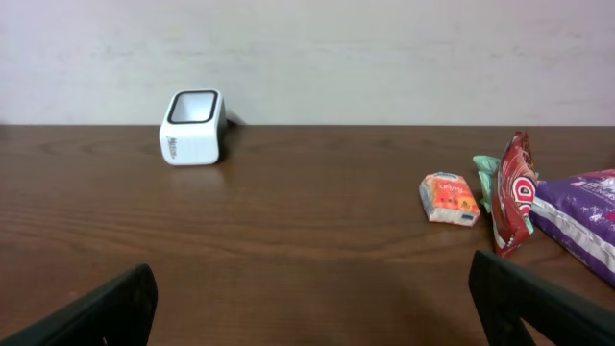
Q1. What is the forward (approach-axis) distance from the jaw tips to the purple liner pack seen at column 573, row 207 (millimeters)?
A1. 193 mm.

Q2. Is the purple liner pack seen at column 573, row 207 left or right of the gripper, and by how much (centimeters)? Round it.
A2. Roughly 26 cm right.

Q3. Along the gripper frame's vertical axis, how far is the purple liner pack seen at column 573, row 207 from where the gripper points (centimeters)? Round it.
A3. Go 9 cm down.

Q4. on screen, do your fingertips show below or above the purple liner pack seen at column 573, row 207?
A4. In the image, the fingertips are below the purple liner pack seen at column 573, row 207.

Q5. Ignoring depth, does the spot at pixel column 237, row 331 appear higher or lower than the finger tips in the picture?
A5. The spot at pixel column 237, row 331 is lower in the picture.

